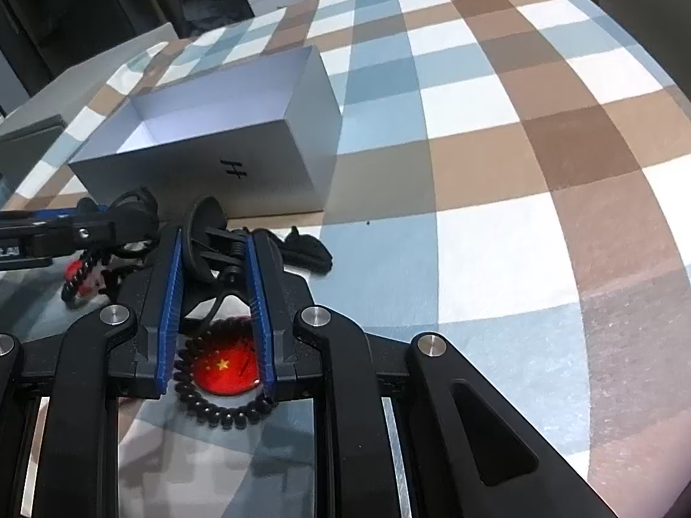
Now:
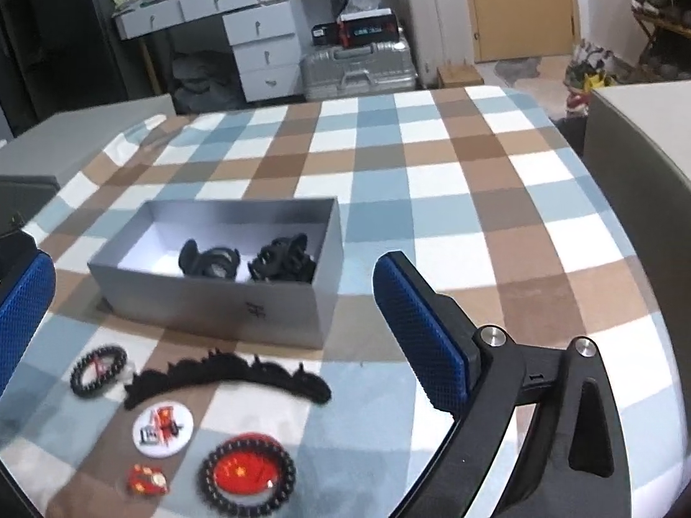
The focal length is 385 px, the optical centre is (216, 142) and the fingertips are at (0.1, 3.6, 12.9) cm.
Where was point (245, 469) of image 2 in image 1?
[228, 361]
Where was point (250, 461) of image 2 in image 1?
[234, 351]
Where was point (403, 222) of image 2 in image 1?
[407, 77]
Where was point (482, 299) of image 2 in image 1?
[506, 137]
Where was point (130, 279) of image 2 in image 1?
[106, 166]
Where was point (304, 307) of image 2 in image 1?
[283, 151]
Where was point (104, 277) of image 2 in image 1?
[85, 173]
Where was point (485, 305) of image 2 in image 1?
[511, 142]
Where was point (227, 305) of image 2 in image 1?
[205, 171]
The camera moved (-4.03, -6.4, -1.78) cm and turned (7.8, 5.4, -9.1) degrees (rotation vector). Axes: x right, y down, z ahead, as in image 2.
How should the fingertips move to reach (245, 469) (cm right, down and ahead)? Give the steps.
Same point in image 1: (228, 361)
Lens distortion: too large to triangulate
Estimated depth ≈ 15.2 cm
Right of the camera ≈ 1.6 cm
Down from the camera ≈ 17.8 cm
Offset = (right, down, depth) - fingertips = (1.6, 17.8, 15.2) - (0.1, 3.6, 12.9) = (1.5, 14.2, 2.3) cm
Between the fingers? no
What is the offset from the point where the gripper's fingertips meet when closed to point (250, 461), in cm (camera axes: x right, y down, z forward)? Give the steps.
Same point in image 1: (234, 351)
Lens distortion: too large to triangulate
Estimated depth ≈ 15.6 cm
Right of the camera ≈ 1.9 cm
Down from the camera ≈ 17.6 cm
Offset = (right, down, depth) - fingertips = (1.9, 17.6, 15.6) - (0.1, 3.6, 12.9) = (1.8, 14.0, 2.7) cm
Between the fingers? no
